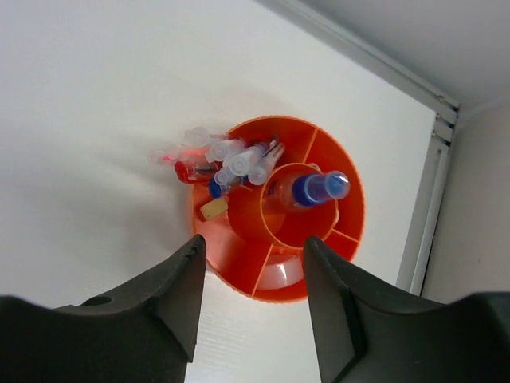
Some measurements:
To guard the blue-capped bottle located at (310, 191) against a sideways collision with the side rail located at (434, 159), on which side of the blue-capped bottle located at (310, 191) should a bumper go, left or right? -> right
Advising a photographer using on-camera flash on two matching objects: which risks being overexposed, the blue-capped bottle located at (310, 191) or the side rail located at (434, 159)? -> the blue-capped bottle
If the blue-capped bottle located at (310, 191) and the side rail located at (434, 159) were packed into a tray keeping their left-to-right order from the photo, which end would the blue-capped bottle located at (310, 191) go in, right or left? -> left
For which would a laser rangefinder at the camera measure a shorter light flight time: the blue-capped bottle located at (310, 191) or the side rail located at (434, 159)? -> the blue-capped bottle
